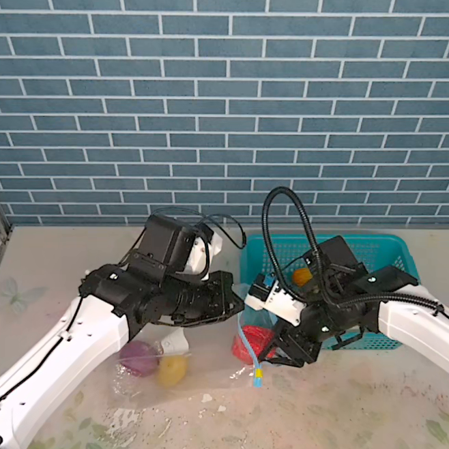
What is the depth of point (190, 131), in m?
1.063
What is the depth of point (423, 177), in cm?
116.3
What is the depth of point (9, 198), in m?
1.208
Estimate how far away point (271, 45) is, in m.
0.920
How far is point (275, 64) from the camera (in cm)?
94.6
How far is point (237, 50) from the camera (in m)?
0.924
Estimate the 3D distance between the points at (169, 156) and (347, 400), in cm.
63.3
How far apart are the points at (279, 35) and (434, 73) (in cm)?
31.4
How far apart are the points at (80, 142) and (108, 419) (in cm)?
58.4
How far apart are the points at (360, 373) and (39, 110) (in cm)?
83.5
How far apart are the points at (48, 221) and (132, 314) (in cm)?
80.7
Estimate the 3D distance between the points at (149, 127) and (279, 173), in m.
0.310
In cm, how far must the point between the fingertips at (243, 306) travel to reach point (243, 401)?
25.1
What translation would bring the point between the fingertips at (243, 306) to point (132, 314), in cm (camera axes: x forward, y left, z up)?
-23.5, 13.3, 0.6
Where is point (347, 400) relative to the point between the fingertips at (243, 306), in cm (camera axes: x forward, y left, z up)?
16.7, -20.4, -19.1
